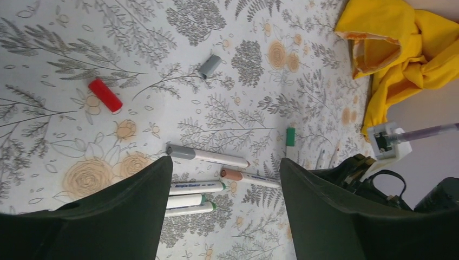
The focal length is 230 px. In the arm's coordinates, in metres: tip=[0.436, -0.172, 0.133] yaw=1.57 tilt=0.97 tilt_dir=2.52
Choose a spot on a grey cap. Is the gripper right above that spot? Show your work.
Grey cap: at (179, 151)
Going straight down, the gripper lands at: (150, 137)
Gap right in the picture ≈ 0.028 m
Gap up in the picture ≈ -0.018 m
Picture right, in the arm's axes = (cos(yaw), sin(yaw)) = (cos(1.57), sin(1.57)) = (0.001, 1.000)
Picture up, in the arm's axes = (-sin(yaw), cos(yaw)) = (-1.000, 0.001)
Move = gap right · picture right + gap up · picture up = 0.028 · (0.001, 1.000) + (-0.018) · (-1.000, 0.001) = (0.018, 0.028) m
Goal = tip + move = (0.436, -0.172) + (0.018, 0.028) = (0.454, -0.144) m
Length of the move = √(0.018² + 0.028²) = 0.033 m
Lined up (within 0.02 m)? 0.033 ≥ 0.02, so no
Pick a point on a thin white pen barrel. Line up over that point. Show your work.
Thin white pen barrel: at (211, 157)
Going straight down, the gripper lands at: (150, 137)
Gap right in the picture ≈ 0.071 m
Gap up in the picture ≈ -0.031 m
Picture right, in the arm's axes = (cos(yaw), sin(yaw)) = (cos(1.57), sin(1.57)) = (0.001, 1.000)
Picture up, in the arm's axes = (-sin(yaw), cos(yaw)) = (-1.000, 0.001)
Move = gap right · picture right + gap up · picture up = 0.071 · (0.001, 1.000) + (-0.031) · (-1.000, 0.001) = (0.031, 0.071) m
Goal = tip + move = (0.436, -0.172) + (0.031, 0.071) = (0.467, -0.101) m
Length of the move = √(0.031² + 0.071²) = 0.077 m
Lined up before the move (within 0.02 m)? 0.077 ≥ 0.02, so no
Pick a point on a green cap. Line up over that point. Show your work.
Green cap: at (290, 130)
Going straight down, the gripper lands at: (150, 137)
Gap right in the picture ≈ 0.236 m
Gap up in the picture ≈ -0.011 m (measured in the arm's xy plane; from this camera angle, the point appears above the landing spot)
Picture right, in the arm's axes = (cos(yaw), sin(yaw)) = (cos(1.57), sin(1.57)) = (0.001, 1.000)
Picture up, in the arm's axes = (-sin(yaw), cos(yaw)) = (-1.000, 0.001)
Move = gap right · picture right + gap up · picture up = 0.236 · (0.001, 1.000) + (-0.011) · (-1.000, 0.001) = (0.011, 0.236) m
Goal = tip + move = (0.436, -0.172) + (0.011, 0.236) = (0.447, 0.064) m
Length of the move = √(0.011² + 0.236²) = 0.236 m
Lined up before the move (within 0.02 m)? 0.236 ≥ 0.02, so no
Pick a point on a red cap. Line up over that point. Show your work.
Red cap: at (102, 92)
Going straight down, the gripper lands at: (150, 137)
Gap right in the picture ≈ -0.044 m
Gap up in the picture ≈ 0.045 m
Picture right, in the arm's axes = (cos(yaw), sin(yaw)) = (cos(1.57), sin(1.57)) = (0.001, 1.000)
Picture up, in the arm's axes = (-sin(yaw), cos(yaw)) = (-1.000, 0.001)
Move = gap right · picture right + gap up · picture up = -0.044 · (0.001, 1.000) + 0.045 · (-1.000, 0.001) = (-0.045, -0.044) m
Goal = tip + move = (0.436, -0.172) + (-0.045, -0.044) = (0.391, -0.216) m
Length of the move = √((-0.045)² + (-0.044)²) = 0.063 m
Lined up before the move (within 0.02 m)? 0.063 ≥ 0.02, so no
